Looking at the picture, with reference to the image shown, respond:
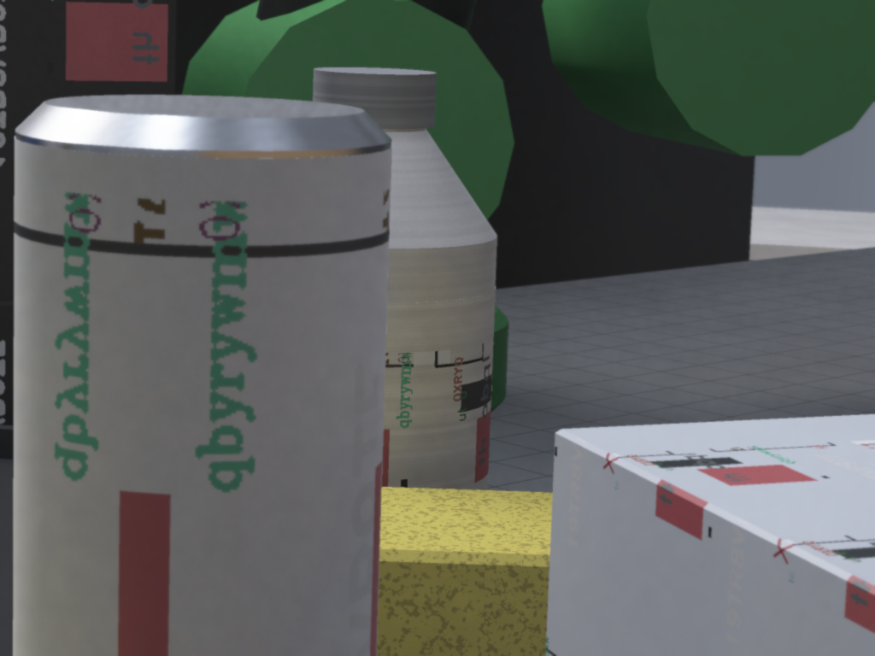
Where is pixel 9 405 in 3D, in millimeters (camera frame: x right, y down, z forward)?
(-134, 24, 700)

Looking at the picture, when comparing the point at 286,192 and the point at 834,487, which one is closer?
the point at 286,192

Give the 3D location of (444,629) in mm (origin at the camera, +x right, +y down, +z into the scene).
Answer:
(1, 61, 455)

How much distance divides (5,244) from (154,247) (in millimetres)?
410

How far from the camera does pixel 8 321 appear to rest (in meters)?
0.696

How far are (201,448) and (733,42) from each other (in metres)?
0.485

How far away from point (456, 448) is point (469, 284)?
40 millimetres

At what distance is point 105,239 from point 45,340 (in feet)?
0.060

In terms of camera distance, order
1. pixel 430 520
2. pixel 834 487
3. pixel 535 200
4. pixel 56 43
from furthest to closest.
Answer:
pixel 535 200 → pixel 56 43 → pixel 430 520 → pixel 834 487

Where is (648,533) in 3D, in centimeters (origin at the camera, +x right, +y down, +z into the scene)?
(3.3, 3.2, 35.3)

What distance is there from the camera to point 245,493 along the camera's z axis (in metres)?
0.300

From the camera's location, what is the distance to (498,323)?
0.782 m

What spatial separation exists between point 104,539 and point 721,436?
0.124 m

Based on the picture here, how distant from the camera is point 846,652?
29.8 cm

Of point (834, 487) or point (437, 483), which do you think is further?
point (437, 483)

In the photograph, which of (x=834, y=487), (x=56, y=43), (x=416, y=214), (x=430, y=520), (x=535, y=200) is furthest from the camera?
(x=535, y=200)

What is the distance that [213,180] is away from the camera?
0.292m

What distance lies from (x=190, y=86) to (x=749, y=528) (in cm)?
52.0

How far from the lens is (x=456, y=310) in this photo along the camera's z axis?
21.04 inches

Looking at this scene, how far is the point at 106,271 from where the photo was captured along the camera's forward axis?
0.971 feet

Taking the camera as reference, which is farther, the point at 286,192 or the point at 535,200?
the point at 535,200

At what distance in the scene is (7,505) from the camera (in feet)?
2.029

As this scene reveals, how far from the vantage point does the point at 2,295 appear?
0.694 meters
